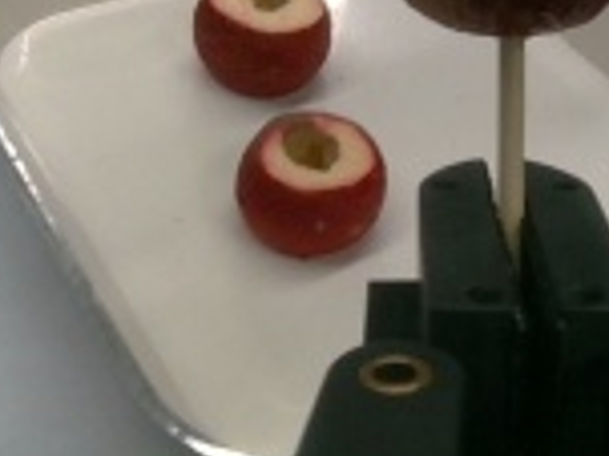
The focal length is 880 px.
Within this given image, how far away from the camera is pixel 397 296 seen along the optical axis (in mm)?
89

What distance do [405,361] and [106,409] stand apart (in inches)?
3.75

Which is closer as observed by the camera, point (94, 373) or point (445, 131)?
point (94, 373)

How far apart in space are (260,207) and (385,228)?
0.030 m

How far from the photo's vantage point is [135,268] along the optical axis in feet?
0.567

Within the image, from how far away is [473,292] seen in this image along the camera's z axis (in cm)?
7.9

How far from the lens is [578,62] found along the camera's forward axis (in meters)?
0.223

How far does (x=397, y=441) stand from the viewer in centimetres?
6.3

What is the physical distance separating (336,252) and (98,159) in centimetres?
5.5

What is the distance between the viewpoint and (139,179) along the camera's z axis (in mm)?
187

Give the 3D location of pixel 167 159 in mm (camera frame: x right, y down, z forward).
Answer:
(-29, -15, 191)

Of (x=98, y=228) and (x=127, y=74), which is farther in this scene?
(x=127, y=74)

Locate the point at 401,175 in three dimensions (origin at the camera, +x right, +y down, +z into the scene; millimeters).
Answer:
(22, -12, 192)

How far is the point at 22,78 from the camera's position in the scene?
20.5 cm

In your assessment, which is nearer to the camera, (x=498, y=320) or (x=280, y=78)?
(x=498, y=320)

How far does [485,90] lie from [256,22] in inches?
2.39

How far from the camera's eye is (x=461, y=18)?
8.3cm
